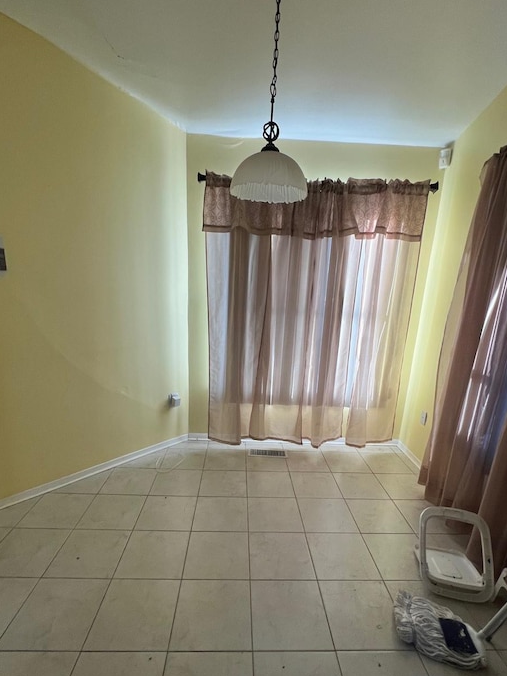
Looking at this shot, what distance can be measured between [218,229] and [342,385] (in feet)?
5.11

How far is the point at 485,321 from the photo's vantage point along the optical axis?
1.84 metres

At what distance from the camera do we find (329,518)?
6.40 feet

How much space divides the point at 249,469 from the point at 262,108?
2.50 metres

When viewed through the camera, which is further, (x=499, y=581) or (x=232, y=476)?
(x=232, y=476)

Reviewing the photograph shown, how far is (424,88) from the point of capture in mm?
2036

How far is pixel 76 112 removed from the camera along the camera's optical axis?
1991mm

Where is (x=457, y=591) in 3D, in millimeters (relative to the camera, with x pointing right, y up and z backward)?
(959, -1199, -1424)

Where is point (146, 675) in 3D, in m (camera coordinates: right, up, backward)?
(-0.39, -1.22, -1.06)

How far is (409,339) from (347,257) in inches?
35.7

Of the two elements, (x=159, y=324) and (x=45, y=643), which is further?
(x=159, y=324)

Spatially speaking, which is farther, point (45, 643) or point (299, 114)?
point (299, 114)

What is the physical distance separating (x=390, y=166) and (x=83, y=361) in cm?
264

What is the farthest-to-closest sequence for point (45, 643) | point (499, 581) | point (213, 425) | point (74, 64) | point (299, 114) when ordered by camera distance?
point (213, 425) → point (299, 114) → point (74, 64) → point (499, 581) → point (45, 643)

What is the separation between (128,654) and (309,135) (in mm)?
3173

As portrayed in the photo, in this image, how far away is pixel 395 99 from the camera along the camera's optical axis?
2.13 meters

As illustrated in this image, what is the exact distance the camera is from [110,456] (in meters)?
2.37

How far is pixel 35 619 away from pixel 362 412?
241cm

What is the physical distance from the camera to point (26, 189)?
1.83m

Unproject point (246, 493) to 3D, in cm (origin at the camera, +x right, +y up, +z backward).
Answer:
(-5, -109, -216)

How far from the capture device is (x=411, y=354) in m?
2.82

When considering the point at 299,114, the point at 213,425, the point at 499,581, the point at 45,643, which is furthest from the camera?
the point at 213,425

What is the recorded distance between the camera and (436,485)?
2.08 metres
